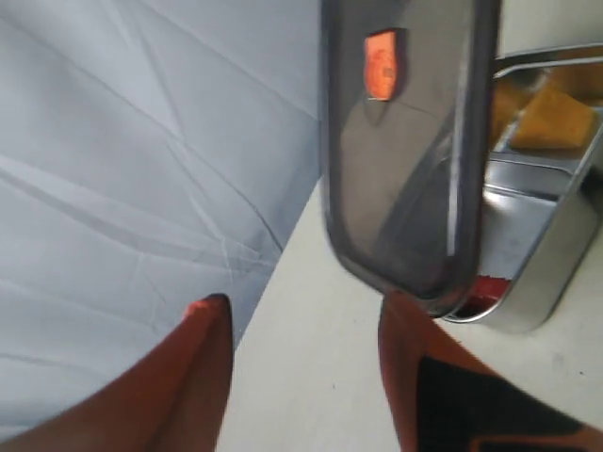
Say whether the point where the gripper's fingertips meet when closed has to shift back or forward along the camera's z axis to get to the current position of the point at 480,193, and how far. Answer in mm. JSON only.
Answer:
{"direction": "forward", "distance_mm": 111}

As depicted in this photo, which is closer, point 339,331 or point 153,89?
point 339,331

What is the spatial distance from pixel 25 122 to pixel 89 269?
20.5cm

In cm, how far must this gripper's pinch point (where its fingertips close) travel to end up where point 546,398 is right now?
25.4

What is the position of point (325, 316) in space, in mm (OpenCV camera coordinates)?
(29, 128, 529)

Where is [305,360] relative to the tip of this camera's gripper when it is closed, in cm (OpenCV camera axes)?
(0.5, 14.2, 40.0)

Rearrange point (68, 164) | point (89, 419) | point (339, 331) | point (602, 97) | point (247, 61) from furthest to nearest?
point (247, 61) → point (68, 164) → point (339, 331) → point (602, 97) → point (89, 419)

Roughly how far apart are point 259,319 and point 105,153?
310mm

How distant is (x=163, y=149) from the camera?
664mm

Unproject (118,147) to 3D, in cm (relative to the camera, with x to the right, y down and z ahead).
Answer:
(-24.8, -7.8, 63.6)

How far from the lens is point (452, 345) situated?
8.9cm

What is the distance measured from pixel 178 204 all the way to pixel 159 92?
161mm

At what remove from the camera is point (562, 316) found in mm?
315

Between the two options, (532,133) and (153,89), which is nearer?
(532,133)

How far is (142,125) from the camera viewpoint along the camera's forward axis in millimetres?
647

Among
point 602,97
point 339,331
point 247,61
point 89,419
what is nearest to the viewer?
point 89,419

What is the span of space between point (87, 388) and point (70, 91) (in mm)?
398

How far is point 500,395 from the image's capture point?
2.86 inches

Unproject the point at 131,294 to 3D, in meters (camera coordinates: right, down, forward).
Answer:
(-0.238, 0.127, 0.659)

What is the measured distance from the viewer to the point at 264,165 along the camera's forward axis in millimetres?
736

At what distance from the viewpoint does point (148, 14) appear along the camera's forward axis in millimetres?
628

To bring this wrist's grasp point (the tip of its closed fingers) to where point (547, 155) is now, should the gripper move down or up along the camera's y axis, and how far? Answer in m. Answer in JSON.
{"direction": "up", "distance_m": 0.072}

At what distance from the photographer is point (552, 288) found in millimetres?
310

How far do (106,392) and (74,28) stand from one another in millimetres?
633

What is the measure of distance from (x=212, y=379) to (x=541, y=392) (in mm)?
283

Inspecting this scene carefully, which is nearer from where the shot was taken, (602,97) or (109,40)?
(602,97)

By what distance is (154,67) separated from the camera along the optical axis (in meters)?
0.643
